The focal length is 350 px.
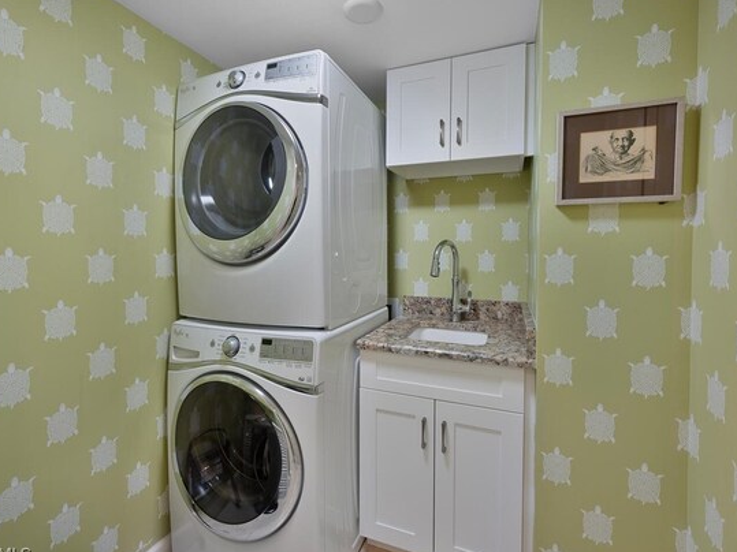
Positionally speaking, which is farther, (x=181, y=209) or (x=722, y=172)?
(x=181, y=209)

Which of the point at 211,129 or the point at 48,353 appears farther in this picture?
the point at 211,129

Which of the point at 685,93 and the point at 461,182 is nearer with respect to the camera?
the point at 685,93

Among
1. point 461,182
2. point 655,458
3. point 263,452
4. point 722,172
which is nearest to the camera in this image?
point 722,172

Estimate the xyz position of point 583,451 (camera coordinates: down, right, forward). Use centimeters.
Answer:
(58, 71, 114)

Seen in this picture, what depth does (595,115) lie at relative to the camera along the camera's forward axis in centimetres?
108

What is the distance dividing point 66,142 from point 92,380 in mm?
792

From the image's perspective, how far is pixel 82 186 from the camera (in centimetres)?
119

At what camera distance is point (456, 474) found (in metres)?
1.33

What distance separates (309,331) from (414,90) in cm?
124

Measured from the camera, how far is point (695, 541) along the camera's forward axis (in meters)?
0.98

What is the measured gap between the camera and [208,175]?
1.41 meters

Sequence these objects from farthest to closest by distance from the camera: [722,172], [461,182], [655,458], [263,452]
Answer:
[461,182] > [263,452] > [655,458] > [722,172]

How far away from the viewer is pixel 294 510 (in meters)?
1.22

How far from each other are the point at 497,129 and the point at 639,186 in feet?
2.22

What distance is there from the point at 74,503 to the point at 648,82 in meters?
2.26

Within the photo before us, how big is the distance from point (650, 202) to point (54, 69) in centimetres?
188

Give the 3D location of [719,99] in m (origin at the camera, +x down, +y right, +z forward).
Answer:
(-0.45, 0.89, 0.88)

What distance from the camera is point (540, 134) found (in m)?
1.19

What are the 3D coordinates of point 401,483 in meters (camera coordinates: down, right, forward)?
(0.84, 0.13, 1.42)

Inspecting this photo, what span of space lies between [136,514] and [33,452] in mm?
499

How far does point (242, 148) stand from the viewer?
54.2 inches

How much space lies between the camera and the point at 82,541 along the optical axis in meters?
1.19
